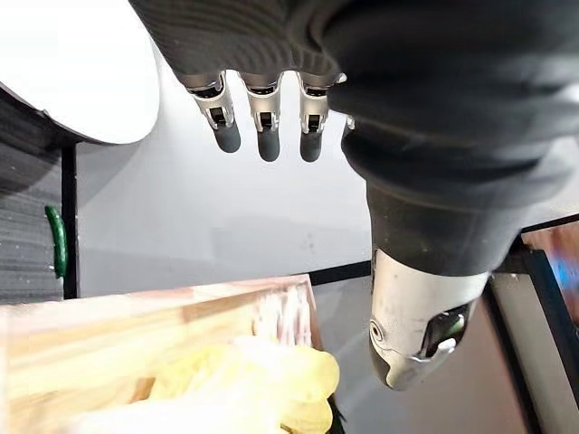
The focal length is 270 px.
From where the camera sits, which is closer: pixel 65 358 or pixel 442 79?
pixel 442 79

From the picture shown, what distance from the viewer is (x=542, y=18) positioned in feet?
0.113

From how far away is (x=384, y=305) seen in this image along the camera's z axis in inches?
4.48

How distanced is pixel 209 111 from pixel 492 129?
14.5 cm

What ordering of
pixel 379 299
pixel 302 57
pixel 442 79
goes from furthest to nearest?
1. pixel 379 299
2. pixel 302 57
3. pixel 442 79

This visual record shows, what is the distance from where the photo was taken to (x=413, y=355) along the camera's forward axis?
0.424 ft

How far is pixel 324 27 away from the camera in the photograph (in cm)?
4.8

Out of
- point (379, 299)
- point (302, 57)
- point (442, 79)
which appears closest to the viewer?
point (442, 79)

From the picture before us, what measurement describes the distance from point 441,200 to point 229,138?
0.169 meters

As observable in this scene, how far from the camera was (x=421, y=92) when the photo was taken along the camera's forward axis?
0.143ft

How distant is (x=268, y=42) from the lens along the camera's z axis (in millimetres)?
67

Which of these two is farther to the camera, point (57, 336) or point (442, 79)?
point (57, 336)

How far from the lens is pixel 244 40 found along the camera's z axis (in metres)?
0.072

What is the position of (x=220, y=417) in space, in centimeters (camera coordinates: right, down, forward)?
(-3.1, 7.7, 10.9)

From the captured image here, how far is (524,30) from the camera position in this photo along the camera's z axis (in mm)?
35

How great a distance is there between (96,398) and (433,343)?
0.128 metres

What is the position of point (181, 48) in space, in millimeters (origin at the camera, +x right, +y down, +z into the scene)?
(-36, -54, 84)

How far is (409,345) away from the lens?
0.402 feet

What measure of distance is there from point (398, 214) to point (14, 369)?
4.67 inches

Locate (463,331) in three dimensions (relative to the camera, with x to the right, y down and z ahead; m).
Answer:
(0.078, 0.050, 0.128)

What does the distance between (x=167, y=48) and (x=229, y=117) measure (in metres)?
0.080

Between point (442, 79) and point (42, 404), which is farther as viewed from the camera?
point (42, 404)

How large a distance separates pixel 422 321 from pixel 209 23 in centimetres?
11.9
